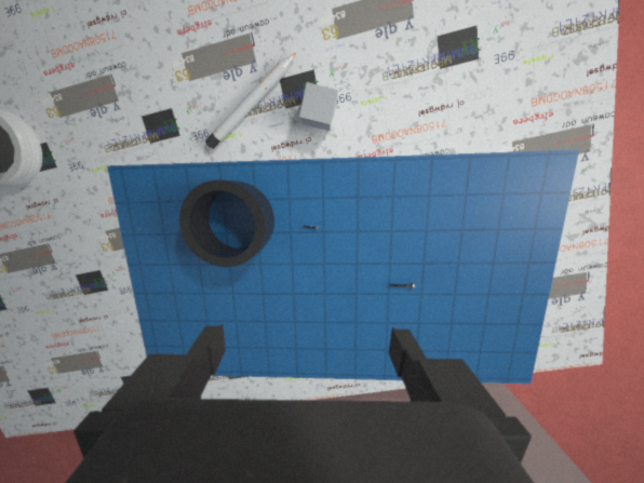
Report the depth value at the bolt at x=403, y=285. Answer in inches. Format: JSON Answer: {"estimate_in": 13.0}
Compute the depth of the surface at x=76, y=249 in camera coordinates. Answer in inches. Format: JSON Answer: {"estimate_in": 13.4}
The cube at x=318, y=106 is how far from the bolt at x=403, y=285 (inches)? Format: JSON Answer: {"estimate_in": 9.3}
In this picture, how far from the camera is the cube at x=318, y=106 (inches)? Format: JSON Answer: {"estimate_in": 10.4}
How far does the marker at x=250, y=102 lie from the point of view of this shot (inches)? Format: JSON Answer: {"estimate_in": 11.2}
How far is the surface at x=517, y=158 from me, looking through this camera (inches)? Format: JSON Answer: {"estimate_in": 11.8}
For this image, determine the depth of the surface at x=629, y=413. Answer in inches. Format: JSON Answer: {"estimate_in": 41.7}
